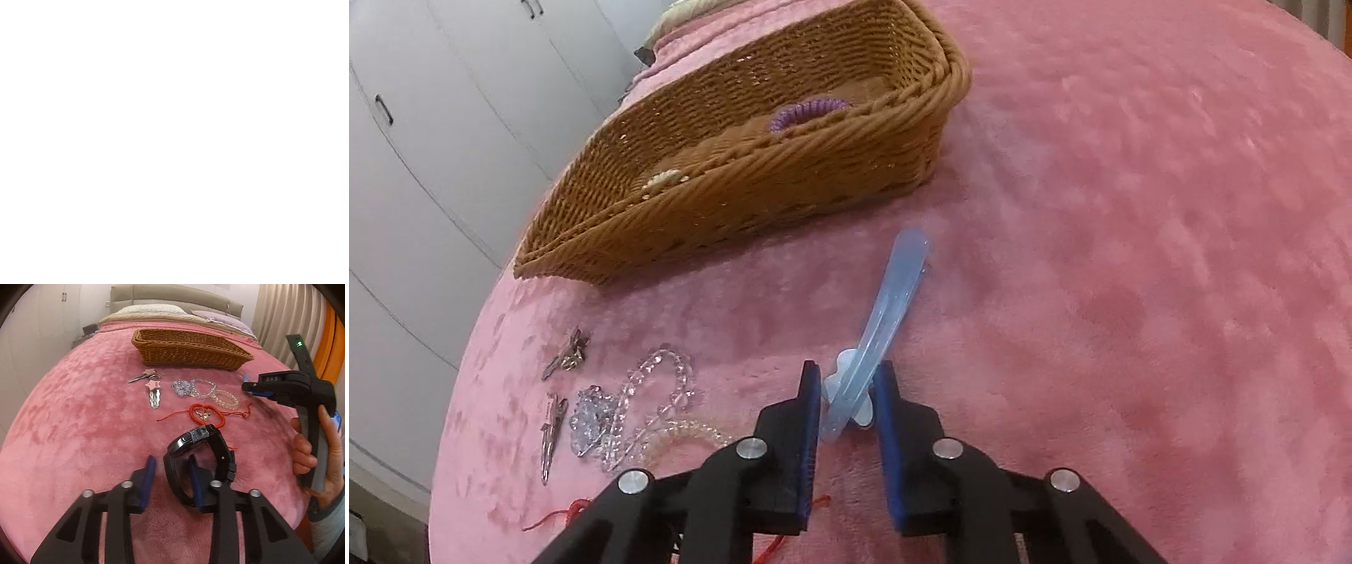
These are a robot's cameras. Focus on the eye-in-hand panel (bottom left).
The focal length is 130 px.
### distance camera the black wristwatch at column 194, row 434
(A) 5 cm
(B) 10 cm
B

### distance camera the basket at column 190, row 355
(A) 15 cm
(B) 24 cm
B

### distance camera the pink blanket at column 76, row 417
(A) 20 cm
(B) 40 cm
(C) 29 cm
(D) 14 cm
D

### distance camera the spot at column 248, row 450
(A) 14 cm
(B) 4 cm
(C) 2 cm
(D) 7 cm
A

